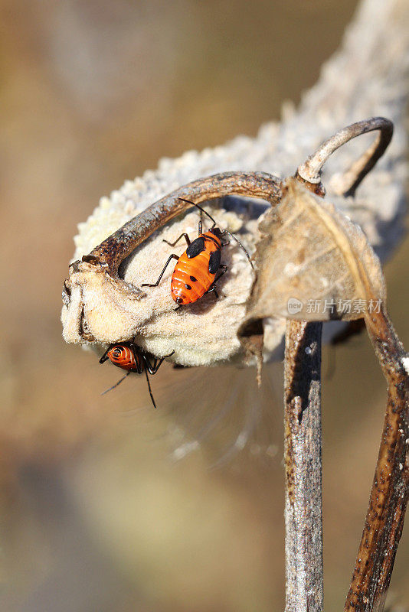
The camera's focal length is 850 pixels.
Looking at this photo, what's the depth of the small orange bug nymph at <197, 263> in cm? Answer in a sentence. Judging by eye, the small orange bug nymph at <197, 263> is 10.7 cm from the camera.
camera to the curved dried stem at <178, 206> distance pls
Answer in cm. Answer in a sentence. The estimated depth of the curved dried stem at <178, 206> from the camera is 10.8 cm.
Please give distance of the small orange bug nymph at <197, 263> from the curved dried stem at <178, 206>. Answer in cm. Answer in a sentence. The distance from the small orange bug nymph at <197, 263> to the curved dried stem at <178, 206> is 0.8 cm.
